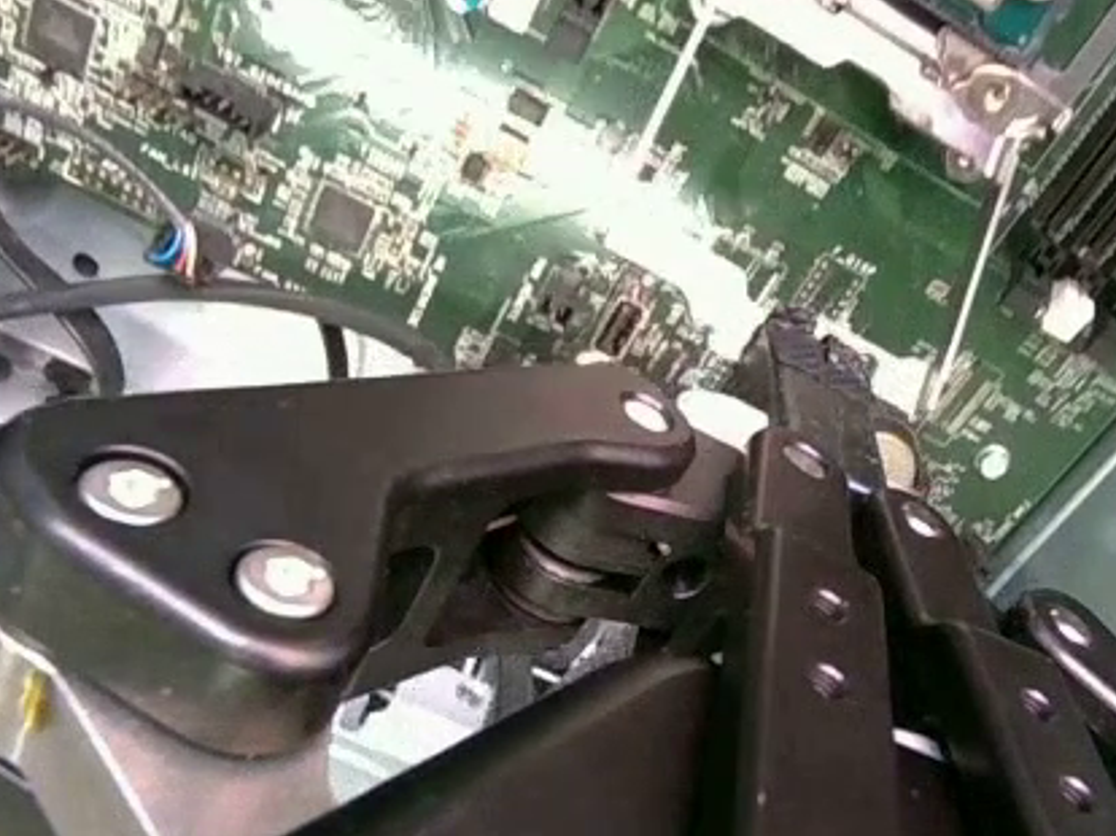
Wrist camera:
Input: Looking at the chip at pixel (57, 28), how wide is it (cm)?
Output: 1.3 centimeters
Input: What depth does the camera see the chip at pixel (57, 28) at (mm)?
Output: 196 millimeters
